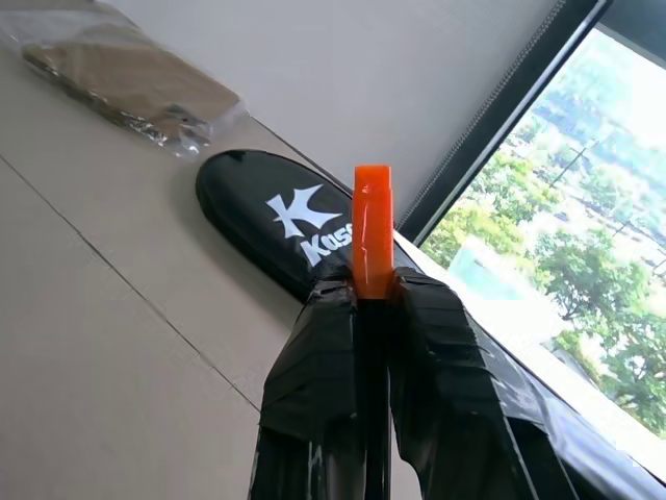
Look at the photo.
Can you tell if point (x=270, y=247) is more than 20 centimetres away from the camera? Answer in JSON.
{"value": true}
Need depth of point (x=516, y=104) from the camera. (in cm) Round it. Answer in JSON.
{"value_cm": 78}
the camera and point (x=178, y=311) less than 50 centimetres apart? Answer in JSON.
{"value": true}
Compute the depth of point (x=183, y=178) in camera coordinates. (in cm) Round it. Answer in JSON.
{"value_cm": 46}
